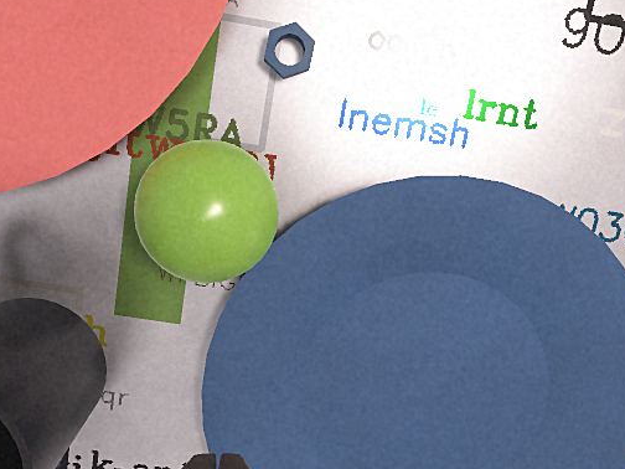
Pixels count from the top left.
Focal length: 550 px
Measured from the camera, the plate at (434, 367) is twenty-six centimetres away.
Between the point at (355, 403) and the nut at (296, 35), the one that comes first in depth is the nut at (296, 35).
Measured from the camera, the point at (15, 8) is twenty-two centimetres away.
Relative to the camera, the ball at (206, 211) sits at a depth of nineteen centimetres.
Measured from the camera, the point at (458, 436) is twenty-seven centimetres away.
